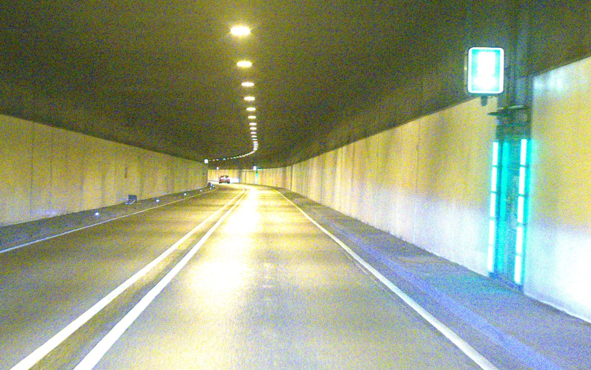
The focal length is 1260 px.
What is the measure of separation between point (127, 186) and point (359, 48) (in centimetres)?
2520

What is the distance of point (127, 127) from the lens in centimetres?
5429

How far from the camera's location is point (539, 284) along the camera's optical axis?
1475 centimetres

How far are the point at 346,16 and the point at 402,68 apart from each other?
648cm

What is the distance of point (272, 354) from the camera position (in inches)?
437

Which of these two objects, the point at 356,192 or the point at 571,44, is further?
the point at 356,192

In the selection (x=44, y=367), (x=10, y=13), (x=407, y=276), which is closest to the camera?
(x=44, y=367)

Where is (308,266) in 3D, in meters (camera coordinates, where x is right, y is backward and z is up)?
(0.23, -22.45, -1.43)

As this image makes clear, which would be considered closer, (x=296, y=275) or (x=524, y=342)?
(x=524, y=342)

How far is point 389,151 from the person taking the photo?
115ft

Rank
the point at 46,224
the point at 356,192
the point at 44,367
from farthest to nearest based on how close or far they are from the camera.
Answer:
1. the point at 356,192
2. the point at 46,224
3. the point at 44,367

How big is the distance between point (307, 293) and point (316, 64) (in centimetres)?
2032

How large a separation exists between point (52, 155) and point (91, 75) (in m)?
7.28

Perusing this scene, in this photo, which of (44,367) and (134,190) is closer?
(44,367)

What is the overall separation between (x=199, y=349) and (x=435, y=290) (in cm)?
614

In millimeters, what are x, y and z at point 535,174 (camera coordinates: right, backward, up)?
(2905, -15342, 124)

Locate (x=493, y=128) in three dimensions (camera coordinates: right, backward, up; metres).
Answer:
(2.89, -18.44, 0.81)

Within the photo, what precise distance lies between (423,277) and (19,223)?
1571 centimetres

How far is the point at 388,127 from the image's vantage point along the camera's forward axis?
117ft

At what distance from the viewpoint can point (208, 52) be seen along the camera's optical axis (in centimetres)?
3410

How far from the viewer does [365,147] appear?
145ft

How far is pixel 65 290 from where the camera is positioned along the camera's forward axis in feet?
54.0

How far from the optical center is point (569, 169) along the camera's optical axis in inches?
540
